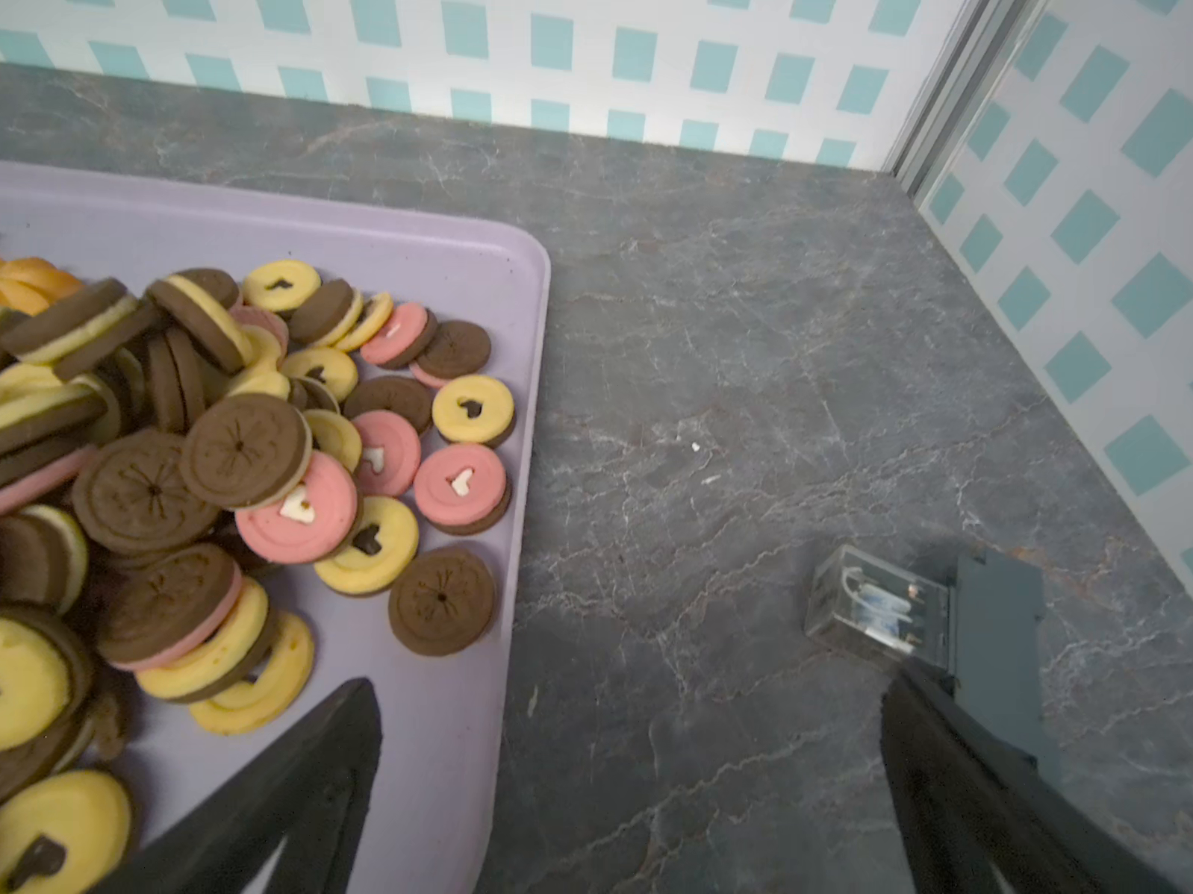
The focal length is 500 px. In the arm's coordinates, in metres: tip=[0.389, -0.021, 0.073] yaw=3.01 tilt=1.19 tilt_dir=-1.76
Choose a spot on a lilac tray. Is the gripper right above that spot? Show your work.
Lilac tray: pixel (124, 227)
Where the gripper would land: (596, 778)
Error right in the picture ≈ -0.239 m
Error up in the picture ≈ 0.202 m
Picture right, in the arm's axes = (cos(yaw), sin(yaw)) = (cos(3.01), sin(3.01)) = (-0.991, 0.131)
Picture up, in the arm's axes = (-sin(yaw), cos(yaw)) = (-0.131, -0.991)
Move = error right × picture right + error up × picture up = -0.239 × (-0.991, 0.131) + 0.202 × (-0.131, -0.991) = (0.210, -0.231) m
New position = tip + move = (0.389, -0.021) + (0.210, -0.231) = (0.599, -0.252) m
Distance to move = √(0.210² + (-0.231)²) = 0.312 m
Lined up (within 0.02 m)? 0.312 ≥ 0.02, so no
